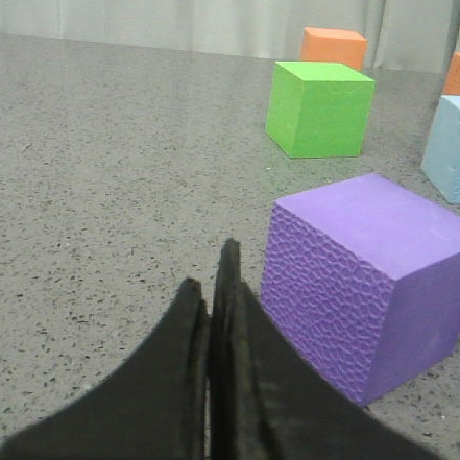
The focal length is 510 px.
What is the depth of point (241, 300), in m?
0.106
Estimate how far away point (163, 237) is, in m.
0.280
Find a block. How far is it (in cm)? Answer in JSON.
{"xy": [372, 270], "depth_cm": 16.6}
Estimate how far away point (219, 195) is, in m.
0.330
